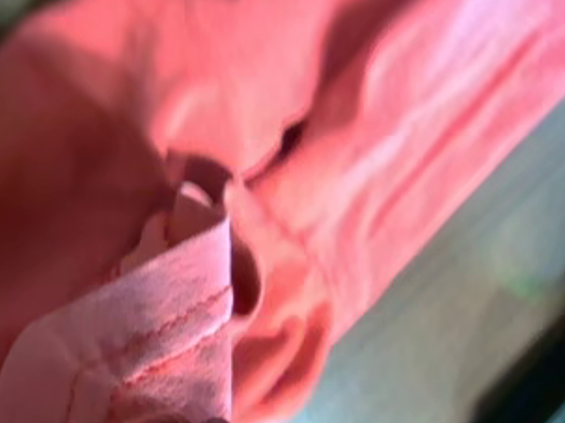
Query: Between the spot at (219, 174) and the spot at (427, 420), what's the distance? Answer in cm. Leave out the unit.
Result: 21
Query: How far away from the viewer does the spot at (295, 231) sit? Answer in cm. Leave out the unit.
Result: 20
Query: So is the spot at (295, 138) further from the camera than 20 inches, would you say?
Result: no
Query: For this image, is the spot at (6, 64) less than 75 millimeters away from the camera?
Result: no
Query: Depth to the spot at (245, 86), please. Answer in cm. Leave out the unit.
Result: 17
